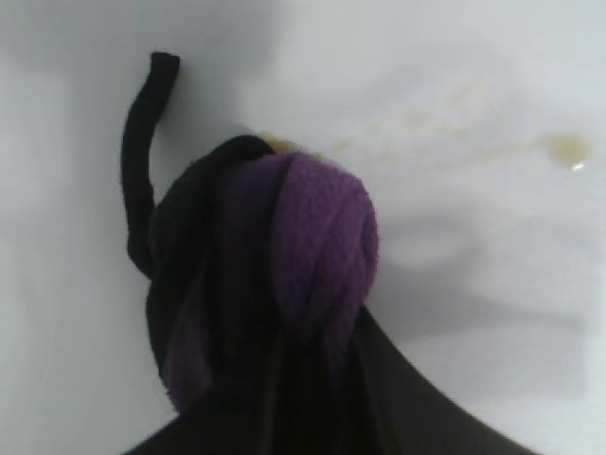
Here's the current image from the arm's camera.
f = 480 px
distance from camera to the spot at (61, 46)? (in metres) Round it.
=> Roughly 0.14 meters
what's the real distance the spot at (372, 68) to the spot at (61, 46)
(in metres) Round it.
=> Roughly 0.09 meters
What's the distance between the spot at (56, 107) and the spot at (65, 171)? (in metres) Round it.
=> Roughly 0.02 meters
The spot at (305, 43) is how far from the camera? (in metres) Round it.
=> Roughly 0.13 meters
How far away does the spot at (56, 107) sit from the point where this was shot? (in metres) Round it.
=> Roughly 0.14 meters
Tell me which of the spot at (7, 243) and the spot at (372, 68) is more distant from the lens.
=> The spot at (7, 243)
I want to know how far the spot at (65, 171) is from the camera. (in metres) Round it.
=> Roughly 0.14 meters
